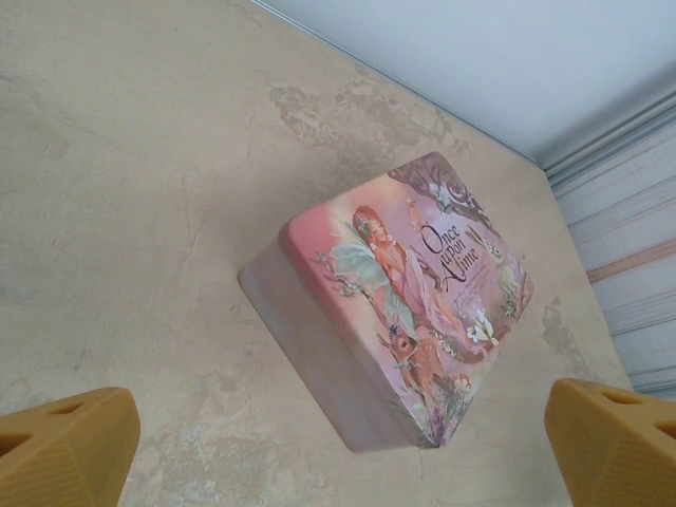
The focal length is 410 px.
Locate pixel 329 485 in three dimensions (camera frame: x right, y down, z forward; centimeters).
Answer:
(-0.3, 16.9, 29.5)

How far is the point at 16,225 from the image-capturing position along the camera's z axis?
24.9 centimetres

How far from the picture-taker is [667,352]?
70.2 centimetres

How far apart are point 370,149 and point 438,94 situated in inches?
13.81

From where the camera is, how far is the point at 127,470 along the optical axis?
0.300ft

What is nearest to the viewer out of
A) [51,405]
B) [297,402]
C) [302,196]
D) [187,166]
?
[51,405]

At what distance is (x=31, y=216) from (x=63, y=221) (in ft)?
0.058

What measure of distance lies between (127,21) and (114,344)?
29.6 cm

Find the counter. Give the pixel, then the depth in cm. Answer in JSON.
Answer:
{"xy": [128, 211], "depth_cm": 29.5}

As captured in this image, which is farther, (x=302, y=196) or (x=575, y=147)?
(x=575, y=147)

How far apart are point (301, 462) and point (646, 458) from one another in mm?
265

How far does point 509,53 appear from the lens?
27.93 inches

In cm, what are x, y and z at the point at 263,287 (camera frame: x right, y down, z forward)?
(-5.1, 2.7, 30.3)

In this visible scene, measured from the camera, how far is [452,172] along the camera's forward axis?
430 mm

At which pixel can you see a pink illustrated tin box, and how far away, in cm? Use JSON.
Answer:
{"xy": [401, 306], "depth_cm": 29.4}

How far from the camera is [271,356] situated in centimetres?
31.3

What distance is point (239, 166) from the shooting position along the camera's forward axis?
1.233 feet

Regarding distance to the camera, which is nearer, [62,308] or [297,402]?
[62,308]

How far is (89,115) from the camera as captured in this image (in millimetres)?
309
